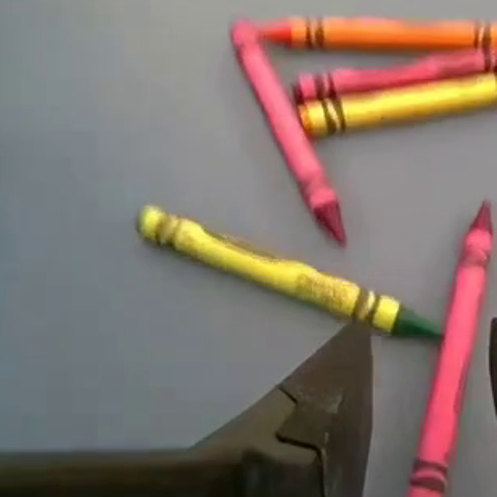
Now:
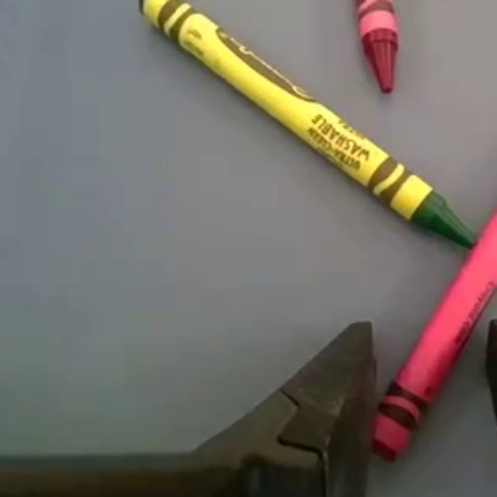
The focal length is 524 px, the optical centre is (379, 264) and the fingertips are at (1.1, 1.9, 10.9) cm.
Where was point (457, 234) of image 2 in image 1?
[427, 331]
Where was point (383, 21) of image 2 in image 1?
[328, 195]
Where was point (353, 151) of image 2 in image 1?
[334, 293]
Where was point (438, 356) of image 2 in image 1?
[445, 425]
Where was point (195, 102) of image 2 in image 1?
[196, 287]
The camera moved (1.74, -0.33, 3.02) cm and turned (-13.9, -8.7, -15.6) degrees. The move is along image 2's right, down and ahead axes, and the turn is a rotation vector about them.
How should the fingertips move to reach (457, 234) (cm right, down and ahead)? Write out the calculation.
Same point in image 1: (427, 331)
Lens distortion: small
Without the rotation = (427, 331) rotated by (13.9, 8.7, 15.6) degrees = (505, 226)
Shift in x = 505 − 457 = 48 px
Pixels from centre = 505 − 379 = 126 px
Depth = (focal length × move right − pixels from centre × move ahead) / shift = (524 × 1.74 − 126 × 3.02) / 48 = (911.76 − 380.52) / 48 = 531.24 / 48 = 11.1 cm
Right of the camera = (x − centre x) × depth / focal length = (457 − 379) × 11.1 / 524 = 1.7 cm
Down from the camera = (y − centre y) × depth / focal length = (234 − 264) × 11.1 / 524 = -0.6 cm
Offset = (right, down, depth) − fingertips = (1.7, -0.6, 11.1) − (1.1, 1.9, 10.9) = (0.6, -2.5, 0.2) cm
Between the fingers? no
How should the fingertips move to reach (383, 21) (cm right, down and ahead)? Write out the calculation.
Same point in image 1: (328, 195)
Lens distortion: small
Without the rotation = (328, 195) rotated by (13.9, 8.7, 15.6) degrees = (446, 59)
Shift in x = 446 − 383 = 63 px
Pixels from centre = 446 − 379 = 67 px
Depth = (focal length × move right − pixels from centre × move ahead) / shift = (524 × 1.74 − 67 × 3.02) / 63 = (911.76 − 202.34) / 63 = 709.42 / 63 = 11.3 cm
Right of the camera = (x − centre x) × depth / focal length = (383 − 379) × 11.3 / 524 = 0.1 cm
Down from the camera = (y − centre y) × depth / focal length = (21 − 264) × 11.3 / 524 = -5.2 cm
Offset = (right, down, depth) − fingertips = (0.1, -5.2, 11.3) − (1.1, 1.9, 10.9) = (-1.0, -7.1, 0.4) cm
Between the fingers? no
